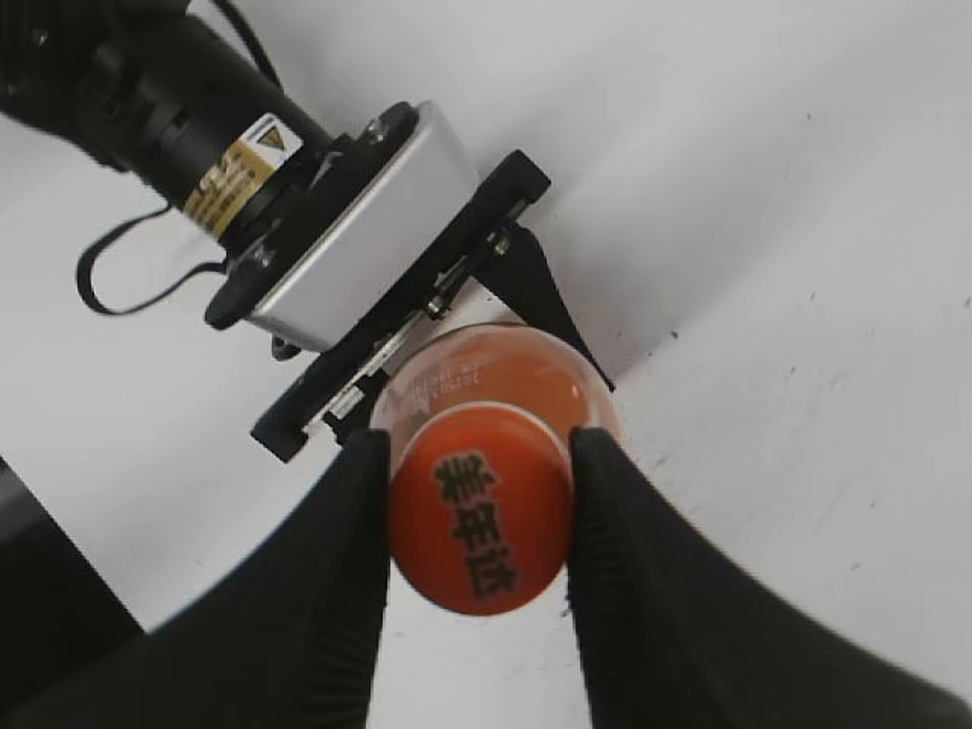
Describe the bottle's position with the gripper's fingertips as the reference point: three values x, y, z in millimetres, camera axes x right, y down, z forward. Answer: (0, -13, -2)
